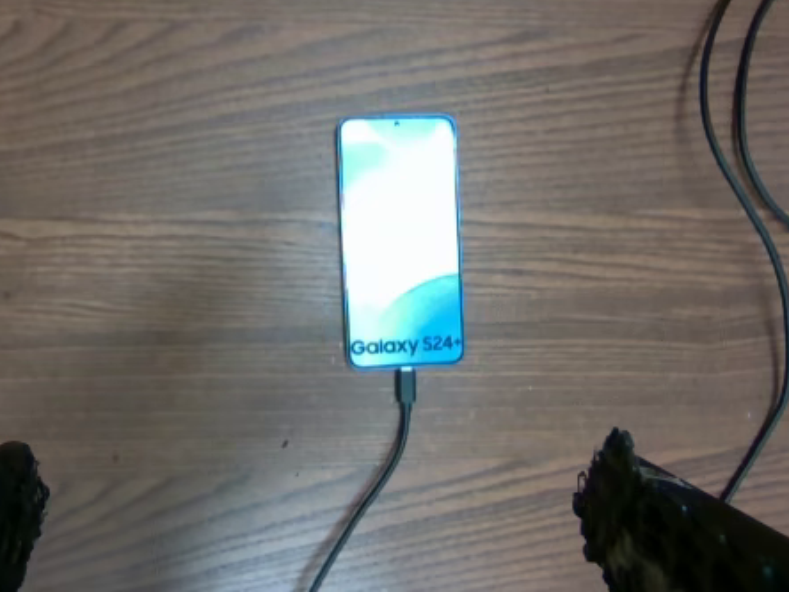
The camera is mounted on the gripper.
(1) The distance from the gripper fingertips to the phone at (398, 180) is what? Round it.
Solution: approx 0.29 m
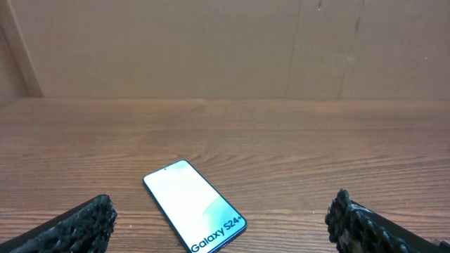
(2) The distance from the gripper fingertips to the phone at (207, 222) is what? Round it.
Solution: approx 0.19 m
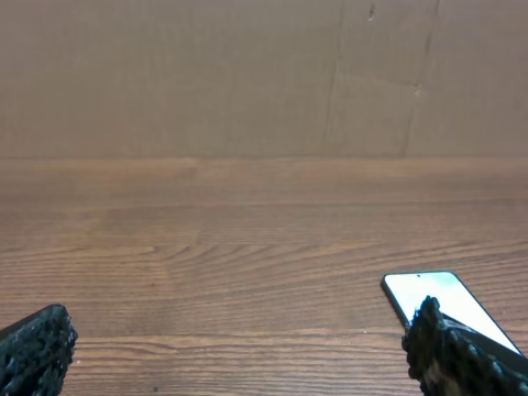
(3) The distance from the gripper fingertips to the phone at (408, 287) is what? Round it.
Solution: approx 0.29 m
